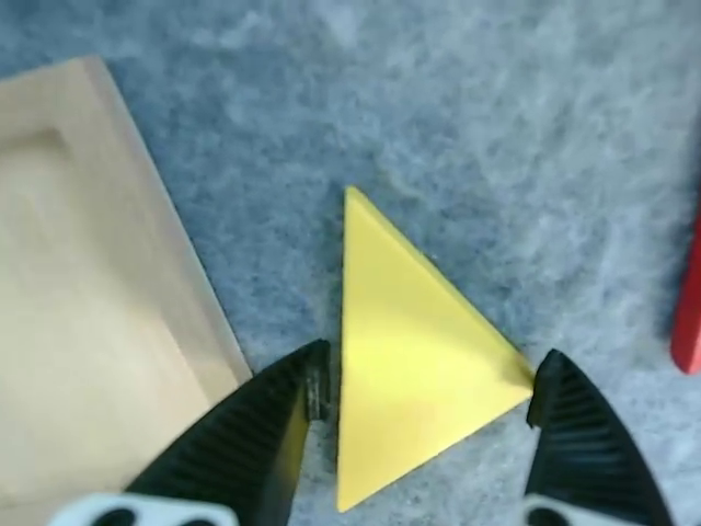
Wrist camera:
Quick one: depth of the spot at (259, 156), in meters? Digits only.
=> 0.101
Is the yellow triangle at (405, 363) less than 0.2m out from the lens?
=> yes
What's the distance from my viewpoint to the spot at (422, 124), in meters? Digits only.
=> 0.098
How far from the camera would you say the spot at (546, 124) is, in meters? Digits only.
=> 0.098
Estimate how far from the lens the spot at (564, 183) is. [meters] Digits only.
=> 0.104
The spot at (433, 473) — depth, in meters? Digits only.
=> 0.147
